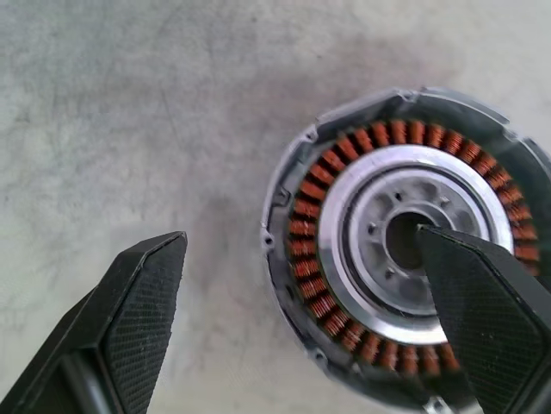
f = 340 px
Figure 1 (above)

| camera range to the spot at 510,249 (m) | 0.11 |
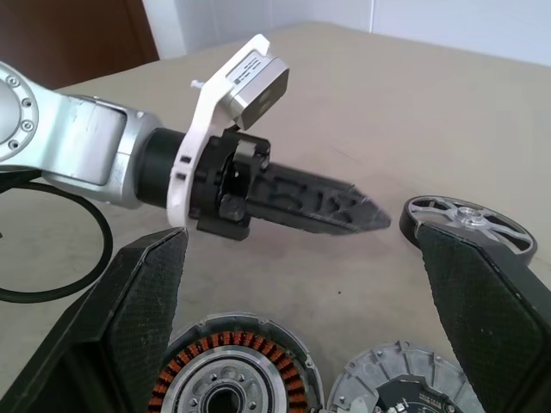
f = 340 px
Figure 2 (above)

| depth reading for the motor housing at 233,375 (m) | 0.15 |
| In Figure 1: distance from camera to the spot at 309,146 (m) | 0.11 |
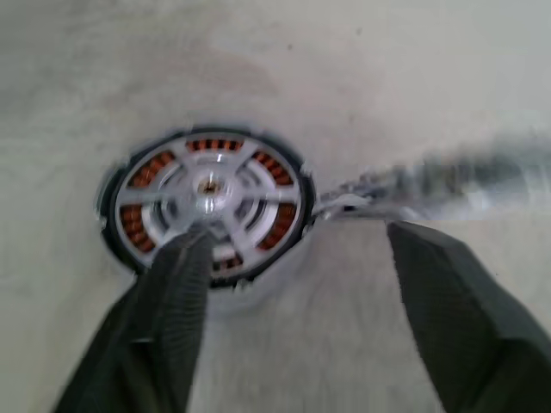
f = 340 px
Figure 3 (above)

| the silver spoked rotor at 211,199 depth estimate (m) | 0.14 |
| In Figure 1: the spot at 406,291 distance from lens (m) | 0.11 |
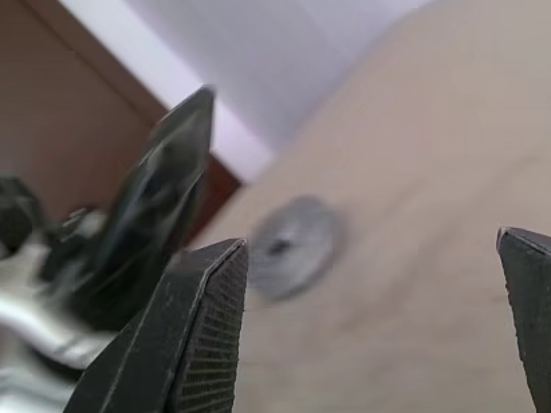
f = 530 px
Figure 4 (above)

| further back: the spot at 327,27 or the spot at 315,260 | spot at 327,27 |
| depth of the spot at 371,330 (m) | 0.29 |
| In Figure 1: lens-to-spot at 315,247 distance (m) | 0.11 |
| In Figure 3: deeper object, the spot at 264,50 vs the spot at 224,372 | spot at 264,50 |
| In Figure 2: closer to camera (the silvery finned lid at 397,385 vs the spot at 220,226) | silvery finned lid at 397,385 |
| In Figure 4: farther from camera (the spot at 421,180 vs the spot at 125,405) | spot at 421,180 |
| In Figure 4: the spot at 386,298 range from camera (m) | 0.30 |
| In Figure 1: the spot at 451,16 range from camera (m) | 0.15 |
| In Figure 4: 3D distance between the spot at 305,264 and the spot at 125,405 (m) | 0.35 |
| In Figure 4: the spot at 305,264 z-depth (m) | 0.41 |
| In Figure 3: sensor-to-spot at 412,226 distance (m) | 0.09 |
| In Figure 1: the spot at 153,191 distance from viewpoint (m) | 0.13 |
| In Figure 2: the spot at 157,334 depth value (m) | 0.08 |
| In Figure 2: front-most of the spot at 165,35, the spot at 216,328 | spot at 216,328 |
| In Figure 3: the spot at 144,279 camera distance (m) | 0.07 |
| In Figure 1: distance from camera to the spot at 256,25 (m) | 0.14 |
